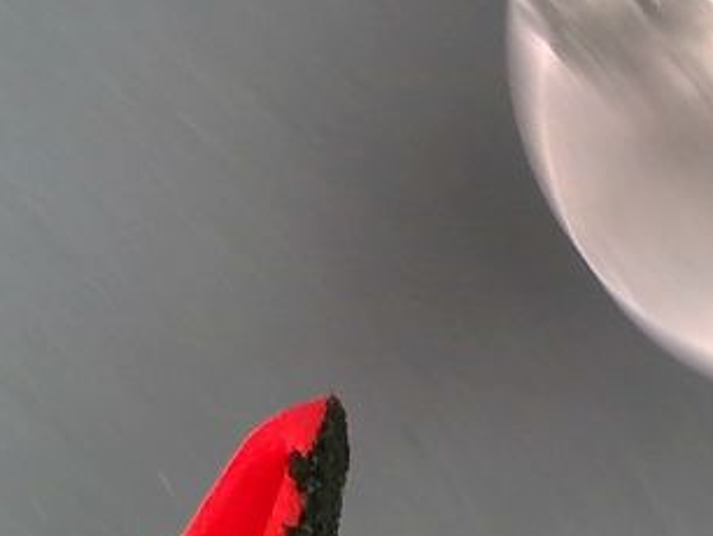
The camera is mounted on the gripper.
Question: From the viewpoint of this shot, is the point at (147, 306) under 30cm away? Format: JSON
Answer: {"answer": true}

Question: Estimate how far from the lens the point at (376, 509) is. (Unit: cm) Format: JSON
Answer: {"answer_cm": 19.9}

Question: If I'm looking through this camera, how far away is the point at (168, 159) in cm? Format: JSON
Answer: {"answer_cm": 16.7}

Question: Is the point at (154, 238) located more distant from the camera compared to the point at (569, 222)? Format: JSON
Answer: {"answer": true}

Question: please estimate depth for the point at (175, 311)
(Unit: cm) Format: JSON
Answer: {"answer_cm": 18.1}

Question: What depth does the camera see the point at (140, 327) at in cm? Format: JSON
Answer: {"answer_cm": 18.4}

